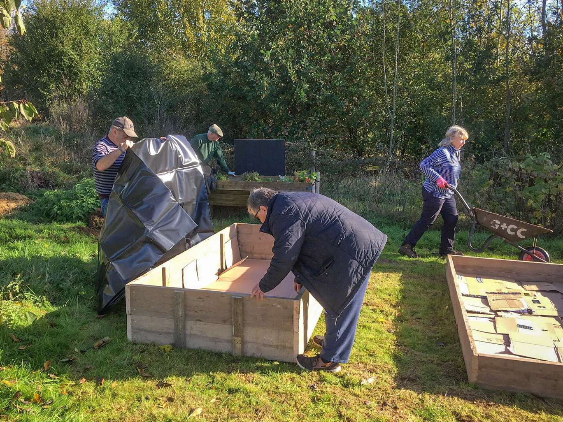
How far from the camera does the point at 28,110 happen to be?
10.8ft

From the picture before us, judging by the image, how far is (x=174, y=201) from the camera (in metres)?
4.94

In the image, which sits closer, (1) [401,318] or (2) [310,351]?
(2) [310,351]

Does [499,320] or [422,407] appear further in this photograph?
[499,320]

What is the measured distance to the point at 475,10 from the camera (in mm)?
12537

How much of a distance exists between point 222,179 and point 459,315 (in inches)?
214

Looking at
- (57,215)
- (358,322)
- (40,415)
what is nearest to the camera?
(40,415)

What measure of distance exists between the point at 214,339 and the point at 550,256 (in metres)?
5.42

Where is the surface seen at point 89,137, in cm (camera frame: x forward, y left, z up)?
(1306, 578, 221)

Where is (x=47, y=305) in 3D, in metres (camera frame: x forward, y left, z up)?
(4.51, 2.43, -0.98)

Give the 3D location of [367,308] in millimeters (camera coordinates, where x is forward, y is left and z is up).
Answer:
(4887, -954, -1083)

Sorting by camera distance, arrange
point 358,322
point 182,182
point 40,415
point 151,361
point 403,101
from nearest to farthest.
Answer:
point 40,415 < point 151,361 < point 358,322 < point 182,182 < point 403,101

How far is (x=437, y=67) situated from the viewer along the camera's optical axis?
13821 mm

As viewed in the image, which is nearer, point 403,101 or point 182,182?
point 182,182

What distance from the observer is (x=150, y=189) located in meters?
4.73

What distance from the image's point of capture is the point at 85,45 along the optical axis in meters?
16.7

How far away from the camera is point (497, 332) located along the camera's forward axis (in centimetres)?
403

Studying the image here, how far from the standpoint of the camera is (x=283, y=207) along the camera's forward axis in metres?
3.22

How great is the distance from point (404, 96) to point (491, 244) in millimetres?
8271

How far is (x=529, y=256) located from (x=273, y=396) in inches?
179

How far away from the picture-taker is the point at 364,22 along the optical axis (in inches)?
539

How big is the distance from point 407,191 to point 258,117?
6168 millimetres

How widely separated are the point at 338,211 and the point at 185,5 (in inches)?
1044
